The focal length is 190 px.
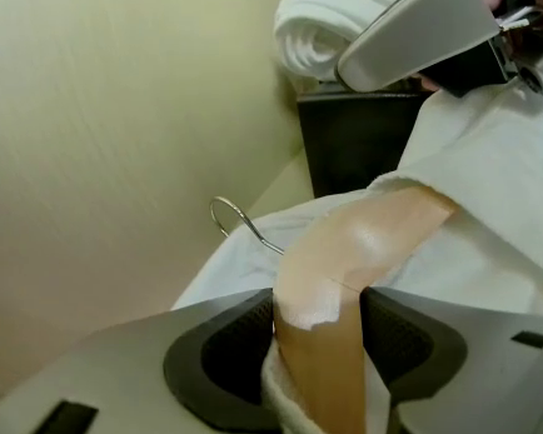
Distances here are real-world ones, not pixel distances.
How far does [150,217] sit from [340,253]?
0.25 meters

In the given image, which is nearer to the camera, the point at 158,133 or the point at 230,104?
the point at 158,133

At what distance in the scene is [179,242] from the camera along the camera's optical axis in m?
0.29

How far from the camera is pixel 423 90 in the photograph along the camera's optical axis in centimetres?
14.1

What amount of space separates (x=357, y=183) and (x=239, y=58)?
303 millimetres

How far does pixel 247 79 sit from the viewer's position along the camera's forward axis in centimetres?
30.9

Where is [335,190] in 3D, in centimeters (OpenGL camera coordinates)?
(10.2, 4.2, -28.8)

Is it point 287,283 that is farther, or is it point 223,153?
point 223,153

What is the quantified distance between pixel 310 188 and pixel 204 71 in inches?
11.73

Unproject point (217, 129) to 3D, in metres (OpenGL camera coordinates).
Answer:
(-0.094, 0.141, -0.297)

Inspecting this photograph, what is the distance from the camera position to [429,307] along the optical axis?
5.4 centimetres

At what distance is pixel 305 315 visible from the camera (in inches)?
3.45

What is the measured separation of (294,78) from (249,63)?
0.17m

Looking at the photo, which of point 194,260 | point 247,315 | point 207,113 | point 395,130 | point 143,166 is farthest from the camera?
point 194,260

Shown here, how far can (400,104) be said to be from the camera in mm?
159

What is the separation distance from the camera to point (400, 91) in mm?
154

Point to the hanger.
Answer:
(350, 253)

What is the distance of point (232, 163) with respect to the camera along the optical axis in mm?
343
